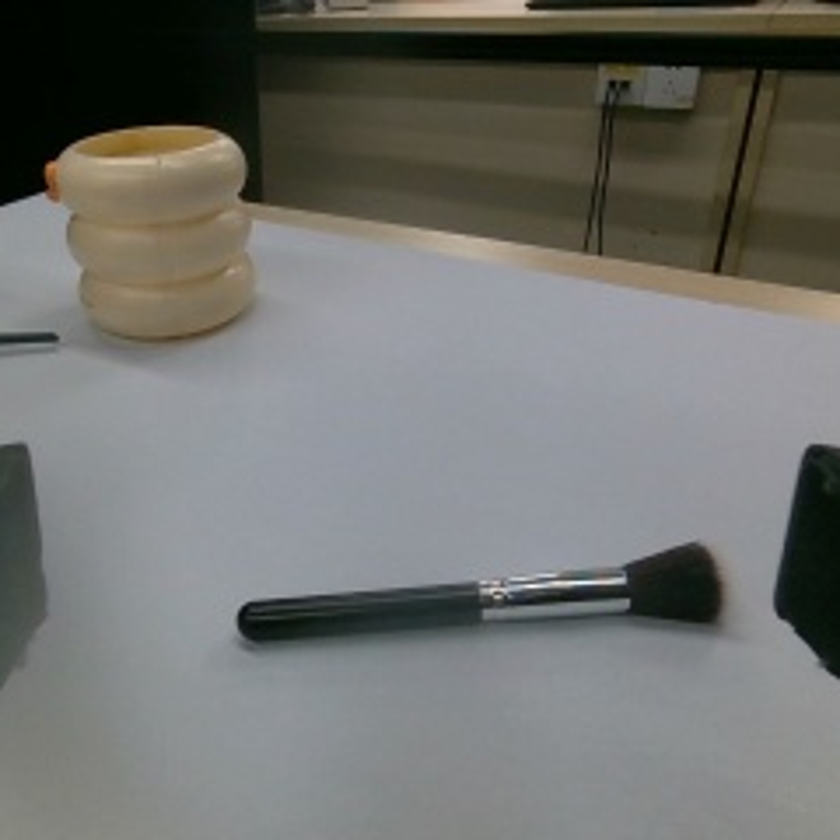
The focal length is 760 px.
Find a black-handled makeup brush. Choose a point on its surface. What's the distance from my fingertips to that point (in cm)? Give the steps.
Where the fingertips would meet: at (398, 463), depth ≈ 11.2 cm
Black-handled makeup brush: at (666, 586), depth ≈ 23.2 cm
Forward = object depth - fingertip depth = 23.2 - 11.2 = 12.0 cm
Right of the fingertips ≈ 9.2 cm
Down from the fingertips ≈ 4.5 cm
Total distance = √(forward² + right² + down²) = √(12.0² + 9.2² + 4.5²) = 15.8 cm
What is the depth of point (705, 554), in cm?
23.3
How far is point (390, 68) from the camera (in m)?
1.576
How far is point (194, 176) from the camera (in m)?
0.382
